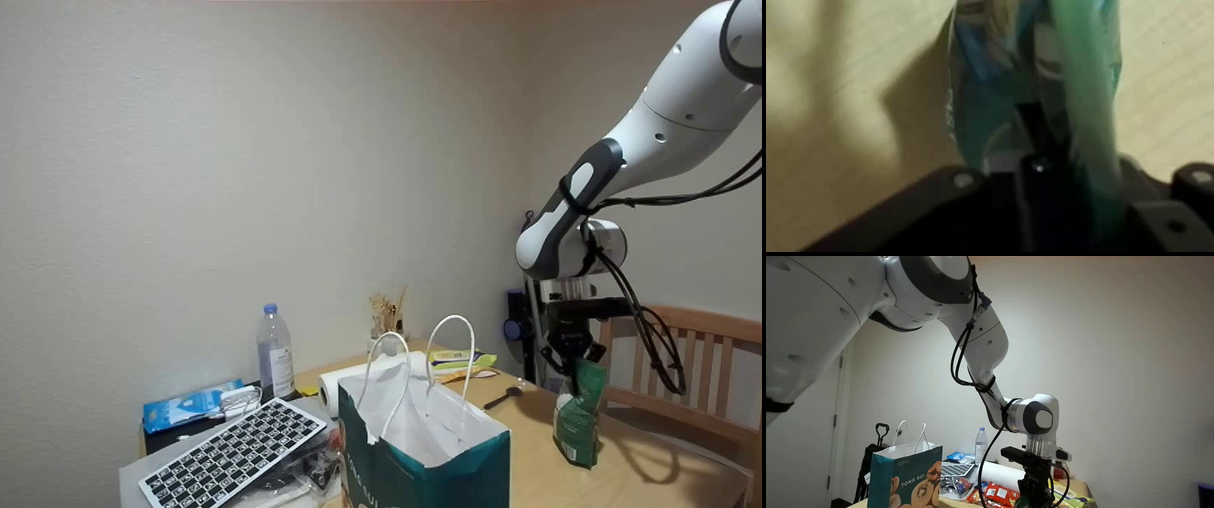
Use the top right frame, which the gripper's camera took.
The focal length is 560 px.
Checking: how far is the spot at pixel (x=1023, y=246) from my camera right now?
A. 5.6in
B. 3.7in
B. 3.7in
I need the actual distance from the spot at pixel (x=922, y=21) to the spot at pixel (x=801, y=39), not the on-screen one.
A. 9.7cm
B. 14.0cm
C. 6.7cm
C. 6.7cm
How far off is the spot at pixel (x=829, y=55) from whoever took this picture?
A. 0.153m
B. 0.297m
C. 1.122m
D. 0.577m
B. 0.297m
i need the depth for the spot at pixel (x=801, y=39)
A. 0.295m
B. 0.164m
A. 0.295m
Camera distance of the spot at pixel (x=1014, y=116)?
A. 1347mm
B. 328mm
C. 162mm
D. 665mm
C. 162mm
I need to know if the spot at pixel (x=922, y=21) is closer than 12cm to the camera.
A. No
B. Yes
A. No
